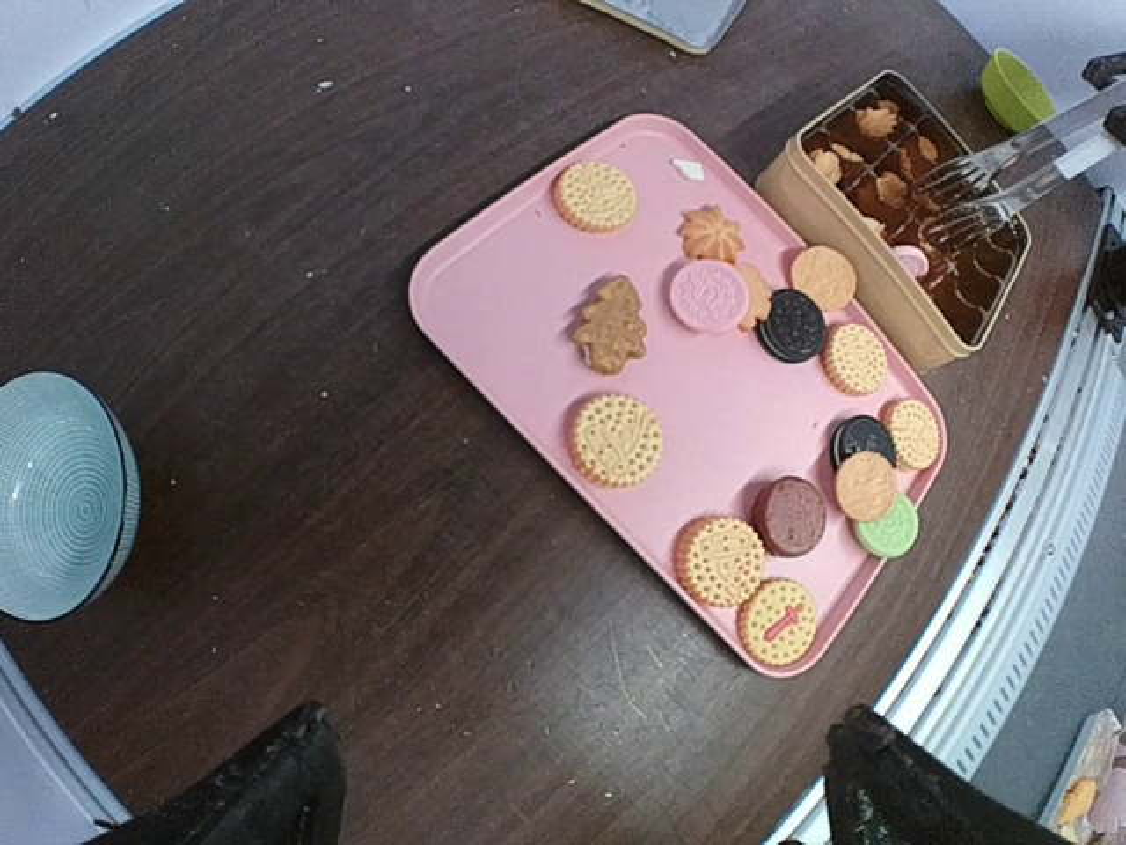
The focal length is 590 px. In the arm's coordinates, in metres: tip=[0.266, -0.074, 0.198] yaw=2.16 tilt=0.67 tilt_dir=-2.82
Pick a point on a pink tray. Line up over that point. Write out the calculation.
Pink tray: pixel (502, 291)
Going straight down, the gripper lands at: (502, 634)
Offset right in the picture ≈ -0.007 m
Offset up in the picture ≈ 0.175 m
Picture right, in the arm's axes = (cos(yaw), sin(yaw)) = (cos(2.16), sin(2.16)) = (-0.556, 0.831)
Picture up, in the arm's axes = (-sin(yaw), cos(yaw)) = (-0.831, -0.556)
Move = offset right · picture right + offset up · picture up = -0.007 · (-0.556, 0.831) + 0.175 · (-0.831, -0.556) = (-0.142, -0.103) m
Target = tip + move = (0.266, -0.074) + (-0.142, -0.103) = (0.124, -0.177) m
Length of the move = √((-0.142)² + (-0.103)²) = 0.175 m
Lined up already (within 0.02 m)? 0.175 ≥ 0.02, so no
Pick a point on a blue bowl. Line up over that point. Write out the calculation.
Blue bowl: pixel (67, 465)
Going straight down, the gripper lands at: (502, 634)
Offset right in the picture ≈ -0.220 m
Offset up in the picture ≈ 0.064 m
Picture right, in the arm's axes = (cos(yaw), sin(yaw)) = (cos(2.16), sin(2.16)) = (-0.556, 0.831)
Picture up, in the arm's axes = (-sin(yaw), cos(yaw)) = (-0.831, -0.556)
Move = offset right · picture right + offset up · picture up = -0.220 · (-0.556, 0.831) + 0.064 · (-0.831, -0.556) = (0.069, -0.218) m
Target = tip + move = (0.266, -0.074) + (0.069, -0.218) = (0.335, -0.292) m
Length of the move = √(0.069² + (-0.218)²) = 0.229 m
Lined up already (within 0.02 m)? 0.229 ≥ 0.02, so no
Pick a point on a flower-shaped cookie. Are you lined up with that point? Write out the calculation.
Flower-shaped cookie: pixel (709, 236)
Going straight down, the gripper lands at: (502, 634)
Offset right in the picture ≈ 0.115 m
Offset up in the picture ≈ 0.228 m
Picture right, in the arm's axes = (cos(yaw), sin(yaw)) = (cos(2.16), sin(2.16)) = (-0.556, 0.831)
Picture up, in the arm's axes = (-sin(yaw), cos(yaw)) = (-0.831, -0.556)
Move = offset right · picture right + offset up · picture up = 0.115 · (-0.556, 0.831) + 0.228 · (-0.831, -0.556) = (-0.253, -0.031) m
Target = tip + move = (0.266, -0.074) + (-0.253, -0.031) = (0.013, -0.105) m
Length of the move = √((-0.253)² + (-0.031)²) = 0.255 m
Lined up (within 0.02 m)? 0.255 ≥ 0.02, so no
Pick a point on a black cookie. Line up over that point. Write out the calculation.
Black cookie: pixel (862, 432)
Going straight down, the gripper lands at: (502, 634)
Offset right in the picture ≈ 0.210 m
Offset up in the picture ≈ 0.111 m
Picture right, in the arm's axes = (cos(yaw), sin(yaw)) = (cos(2.16), sin(2.16)) = (-0.556, 0.831)
Picture up, in the arm's axes = (-sin(yaw), cos(yaw)) = (-0.831, -0.556)
Move = offset right · picture right + offset up · picture up = 0.210 · (-0.556, 0.831) + 0.111 · (-0.831, -0.556) = (-0.209, 0.113) m
Target = tip + move = (0.266, -0.074) + (-0.209, 0.113) = (0.057, 0.039) m
Length of the move = √((-0.209)² + 0.113²) = 0.238 m
Lined up already (within 0.02 m)? 0.238 ≥ 0.02, so no
